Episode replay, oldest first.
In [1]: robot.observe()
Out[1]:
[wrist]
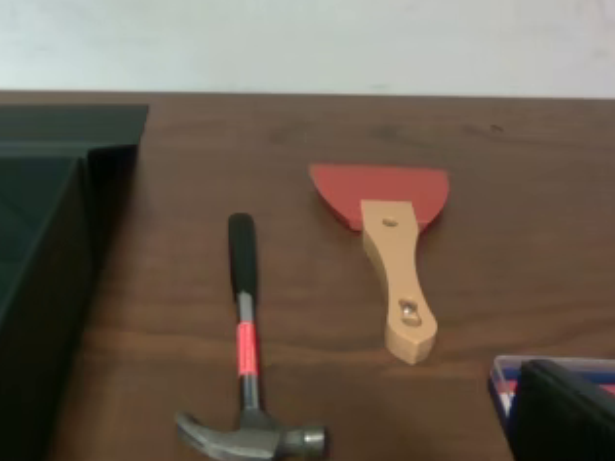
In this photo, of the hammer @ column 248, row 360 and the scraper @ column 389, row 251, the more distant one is the scraper.
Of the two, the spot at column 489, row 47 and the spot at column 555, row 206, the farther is the spot at column 489, row 47.
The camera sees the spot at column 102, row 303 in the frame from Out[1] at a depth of 34.9 centimetres.
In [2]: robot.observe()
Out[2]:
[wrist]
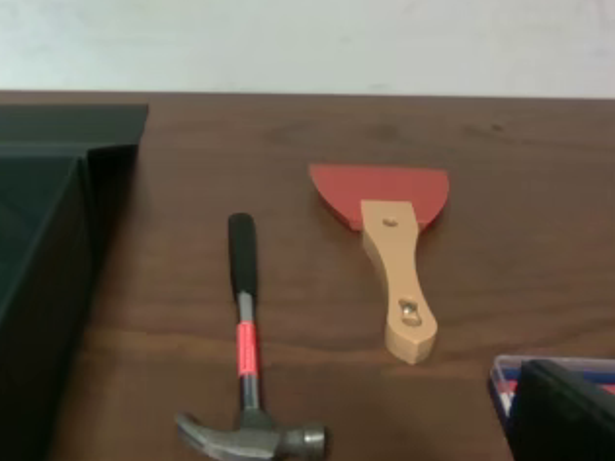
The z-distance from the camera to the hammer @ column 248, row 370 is 31.3 centimetres.
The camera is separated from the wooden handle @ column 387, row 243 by 39.0 centimetres.
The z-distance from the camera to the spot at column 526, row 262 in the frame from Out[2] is 41.0 centimetres.
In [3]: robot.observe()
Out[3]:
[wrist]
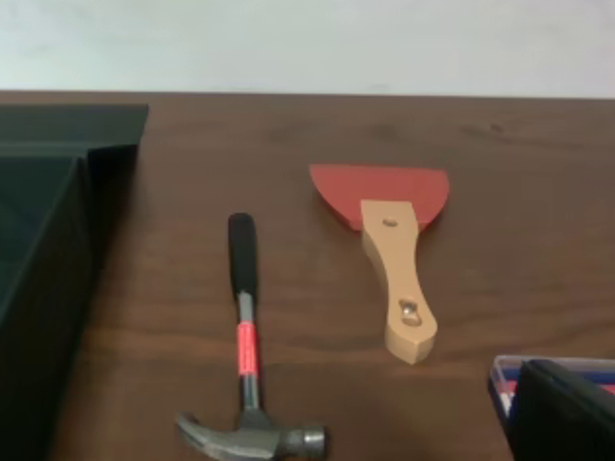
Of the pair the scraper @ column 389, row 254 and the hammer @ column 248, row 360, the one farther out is the scraper.
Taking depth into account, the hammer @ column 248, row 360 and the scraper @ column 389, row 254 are 11.1 centimetres apart.
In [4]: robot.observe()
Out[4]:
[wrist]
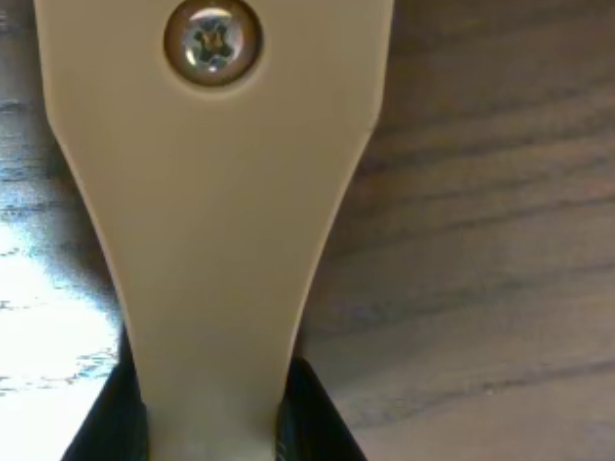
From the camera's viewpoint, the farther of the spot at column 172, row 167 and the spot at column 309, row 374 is the spot at column 309, row 374.
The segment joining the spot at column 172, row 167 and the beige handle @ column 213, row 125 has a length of 0.6 centimetres.
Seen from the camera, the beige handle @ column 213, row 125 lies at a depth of 6.4 centimetres.
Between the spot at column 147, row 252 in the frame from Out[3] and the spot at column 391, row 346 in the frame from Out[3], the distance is 15.7 centimetres.
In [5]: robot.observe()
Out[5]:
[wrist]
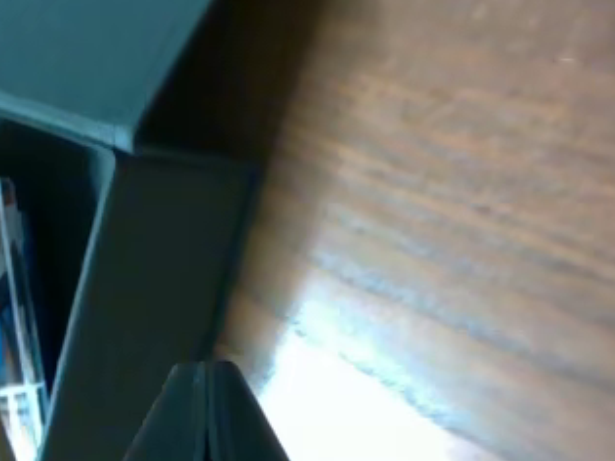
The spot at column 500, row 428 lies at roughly 20.6 centimetres from the camera.
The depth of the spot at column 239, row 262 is 23.6 centimetres.
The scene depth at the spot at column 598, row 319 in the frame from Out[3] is 37.5 centimetres.
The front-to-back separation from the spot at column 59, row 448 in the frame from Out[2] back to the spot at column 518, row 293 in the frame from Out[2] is 11.3 centimetres.
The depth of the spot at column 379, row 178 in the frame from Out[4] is 8.7 centimetres.
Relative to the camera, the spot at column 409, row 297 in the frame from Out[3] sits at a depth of 35.3 centimetres.
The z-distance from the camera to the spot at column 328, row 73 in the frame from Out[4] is 6.3 centimetres.
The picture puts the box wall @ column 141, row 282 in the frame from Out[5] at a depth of 18.6 centimetres.
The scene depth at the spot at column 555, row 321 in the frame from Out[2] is 37.0 centimetres.
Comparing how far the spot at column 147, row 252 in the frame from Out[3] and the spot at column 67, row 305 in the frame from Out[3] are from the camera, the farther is the spot at column 147, row 252 in the frame from Out[3].
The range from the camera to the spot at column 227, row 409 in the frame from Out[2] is 30.1 centimetres.
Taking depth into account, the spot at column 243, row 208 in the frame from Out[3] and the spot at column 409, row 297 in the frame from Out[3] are 14.0 centimetres apart.
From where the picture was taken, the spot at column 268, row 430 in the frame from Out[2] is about 28.7 centimetres away.
